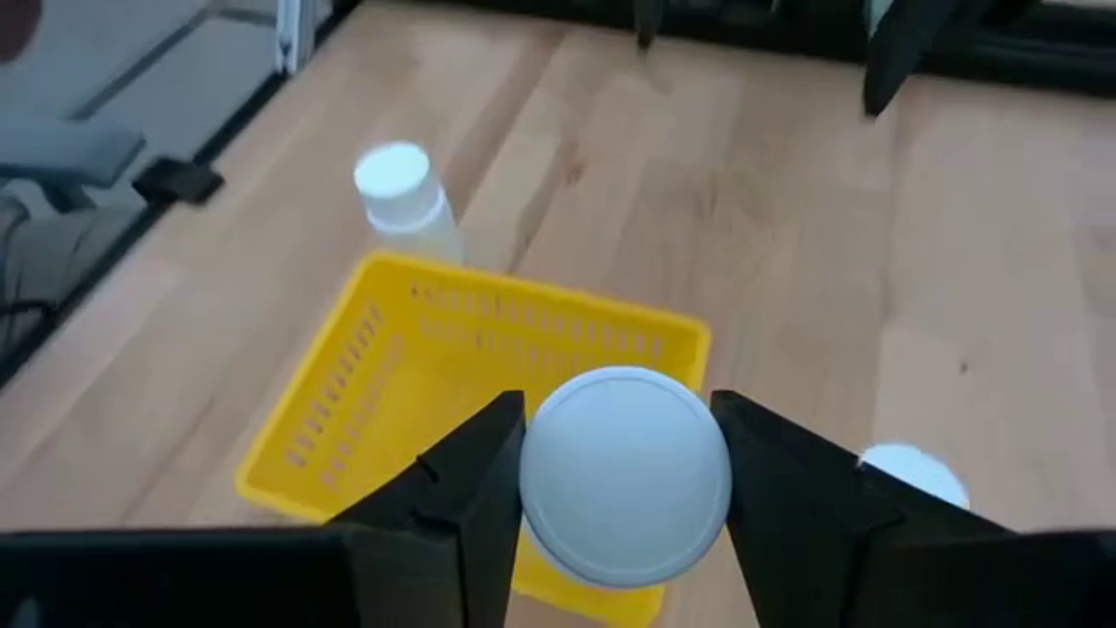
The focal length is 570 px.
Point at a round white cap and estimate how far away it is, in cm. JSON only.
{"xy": [625, 477], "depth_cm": 9.6}
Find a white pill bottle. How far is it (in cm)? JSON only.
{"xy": [401, 191], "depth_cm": 25.6}
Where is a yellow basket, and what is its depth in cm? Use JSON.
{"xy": [440, 337], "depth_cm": 28.0}
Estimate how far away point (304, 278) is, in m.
0.32
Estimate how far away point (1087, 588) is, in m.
0.04
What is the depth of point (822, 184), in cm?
33.4
